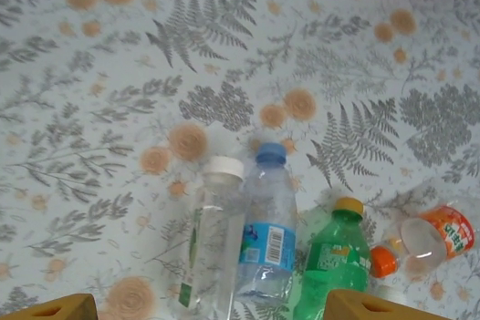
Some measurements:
To grasp the blue-capped bottle seen at <266, 255>, what opening width is needed (mm)? Digits only. -> 46
Tell me which of the blue-capped bottle seen at <266, 255> and the blue cap seen at <271, 152> is more distant from the lens. -> blue cap
Please, the length of the blue-capped bottle seen at <266, 255> (mm)? Digits only. -> 161
